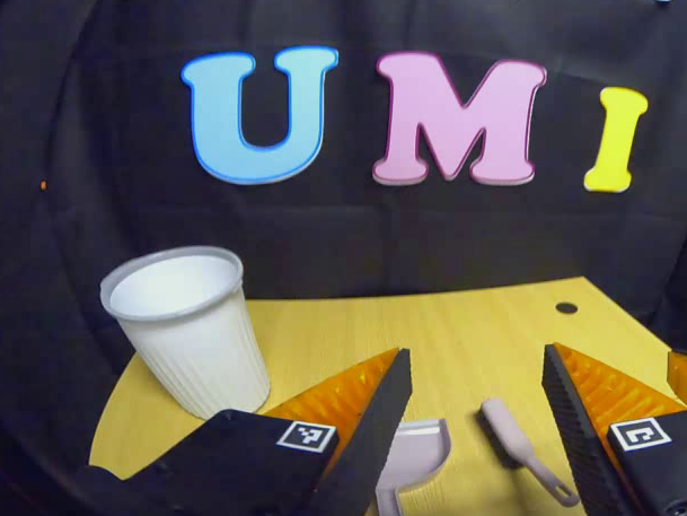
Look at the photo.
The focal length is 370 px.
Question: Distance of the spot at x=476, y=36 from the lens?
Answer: 45.7 centimeters

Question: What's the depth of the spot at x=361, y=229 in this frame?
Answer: 65.7 centimeters

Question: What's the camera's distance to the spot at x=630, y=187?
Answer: 56.5 centimeters

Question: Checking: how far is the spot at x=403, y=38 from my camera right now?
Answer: 47.7 centimeters

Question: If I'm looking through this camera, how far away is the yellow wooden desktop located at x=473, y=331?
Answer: 61.1 centimeters

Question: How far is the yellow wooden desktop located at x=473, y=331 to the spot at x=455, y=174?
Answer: 32.4 centimeters

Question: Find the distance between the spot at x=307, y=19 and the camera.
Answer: 47.5 centimeters

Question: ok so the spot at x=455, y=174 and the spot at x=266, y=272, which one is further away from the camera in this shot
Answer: the spot at x=266, y=272

